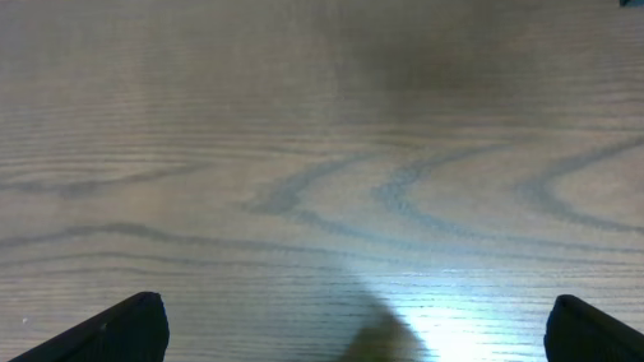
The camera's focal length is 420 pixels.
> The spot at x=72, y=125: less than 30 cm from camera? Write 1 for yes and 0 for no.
0
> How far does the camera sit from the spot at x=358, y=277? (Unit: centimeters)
33.5 cm
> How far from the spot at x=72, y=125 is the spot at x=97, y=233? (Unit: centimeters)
10.7 cm
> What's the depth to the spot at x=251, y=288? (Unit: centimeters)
35.6 cm
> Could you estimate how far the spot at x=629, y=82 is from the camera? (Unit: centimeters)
29.1 cm
